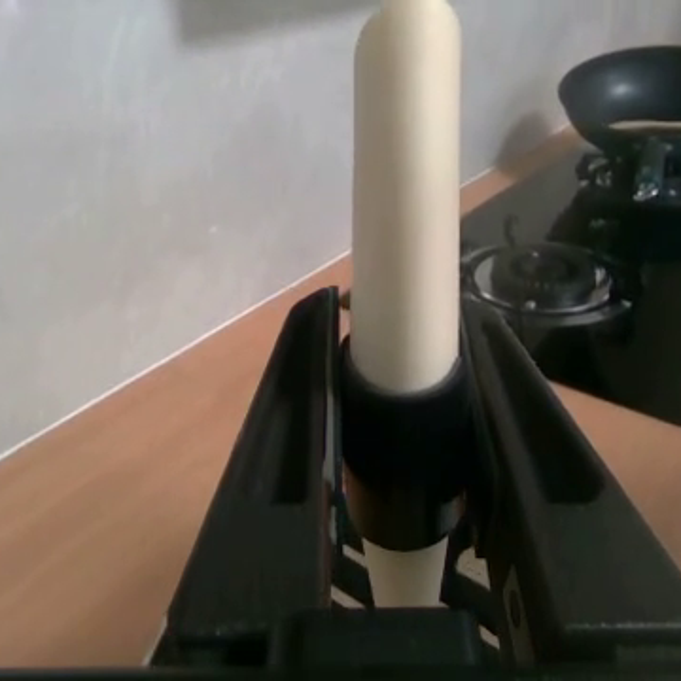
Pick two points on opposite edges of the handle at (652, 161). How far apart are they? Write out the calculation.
True span: about 8.0 cm
Edges: (644, 200), (658, 138)
Apparent span = sqrt((658 - 644)^2 + (200 - 138)^2) = 64 px
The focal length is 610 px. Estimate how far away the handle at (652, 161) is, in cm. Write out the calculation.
Depth = focal length * true span / apparent span = 610 * 8.0 / 64 = 76.2 cm
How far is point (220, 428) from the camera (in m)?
0.553
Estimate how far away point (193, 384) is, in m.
0.611
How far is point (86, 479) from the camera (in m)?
0.503
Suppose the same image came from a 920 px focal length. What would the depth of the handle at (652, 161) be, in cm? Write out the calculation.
Depth = focal length * true span / apparent span = 920 * 8.0 / 64 = 115.0 cm
